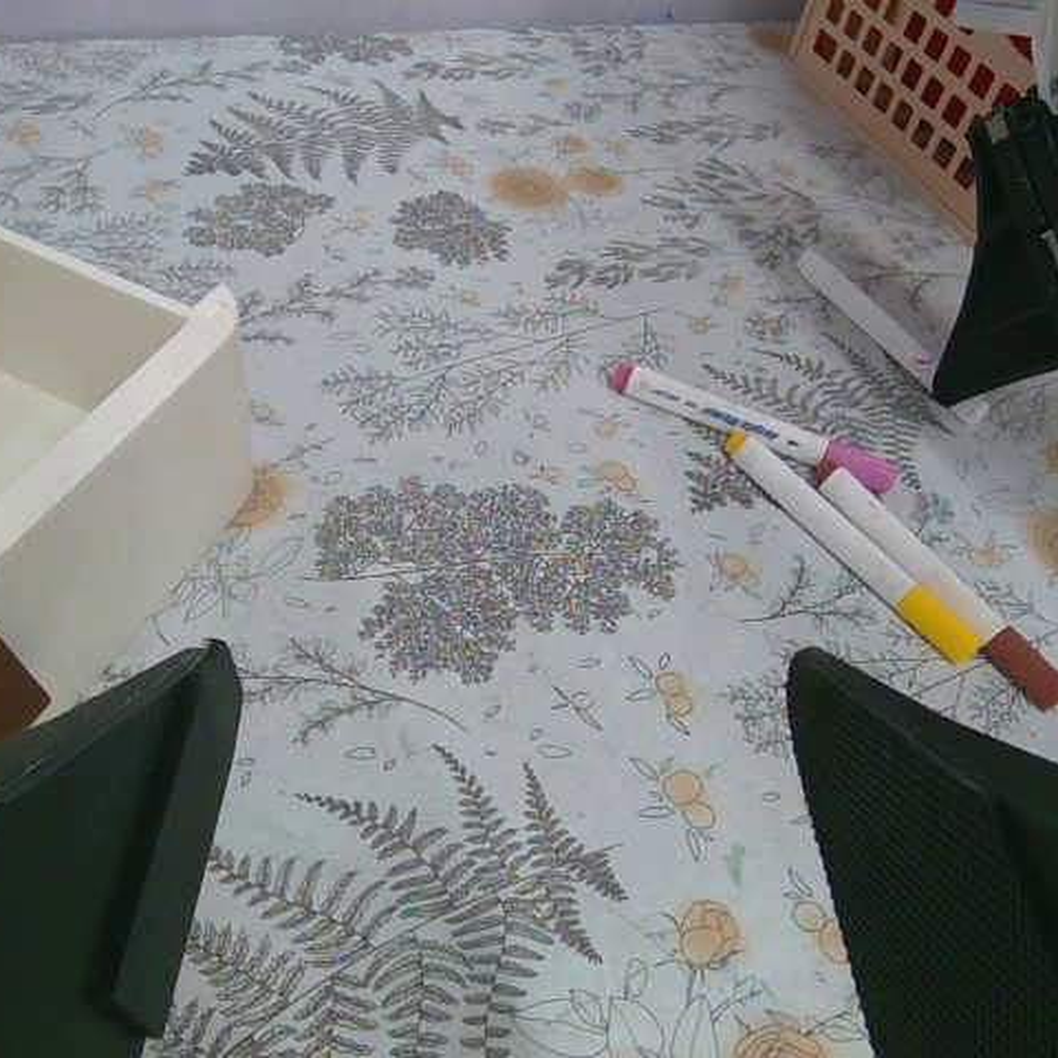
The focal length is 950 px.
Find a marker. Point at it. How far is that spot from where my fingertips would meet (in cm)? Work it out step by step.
Where the fingertips would meet: pixel (506, 659), depth: about 14.9 cm
Marker: pixel (933, 622), depth: about 34.2 cm
Ahead = object depth - fingertip depth = 34.2 - 14.9 = 19.3 cm
Right of the fingertips: about 15.2 cm
Down from the fingertips: about 1.1 cm
Distance = sqrt(ahead^2 + right^2 + down^2) = sqrt(19.3^2 + 15.2^2 + 1.1^2) = 24.6 cm
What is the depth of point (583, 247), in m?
0.471
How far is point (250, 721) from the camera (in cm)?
28.9
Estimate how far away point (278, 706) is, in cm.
29.3
